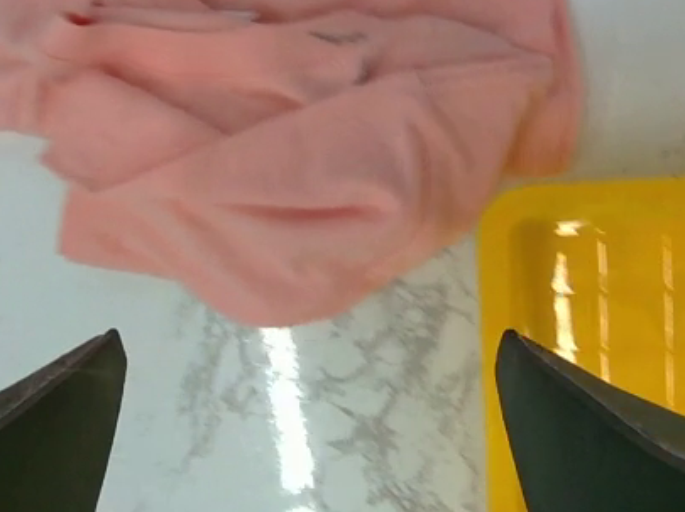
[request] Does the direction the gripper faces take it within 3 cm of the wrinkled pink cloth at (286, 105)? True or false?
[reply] False.
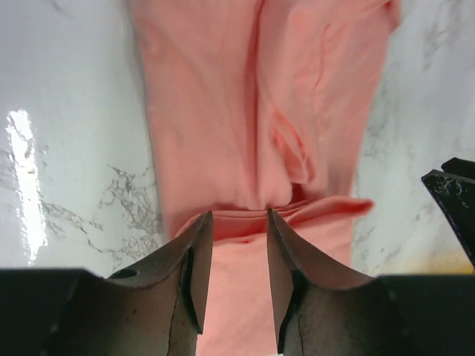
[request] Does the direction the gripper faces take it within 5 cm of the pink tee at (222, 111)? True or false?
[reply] True.
